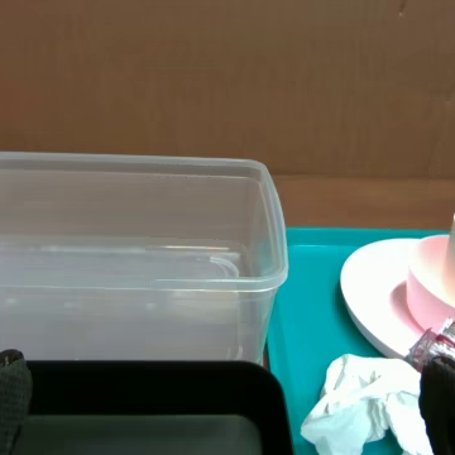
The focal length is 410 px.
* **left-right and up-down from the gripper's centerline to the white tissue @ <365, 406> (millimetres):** right by 77, then down by 116
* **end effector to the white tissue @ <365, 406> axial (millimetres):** 90
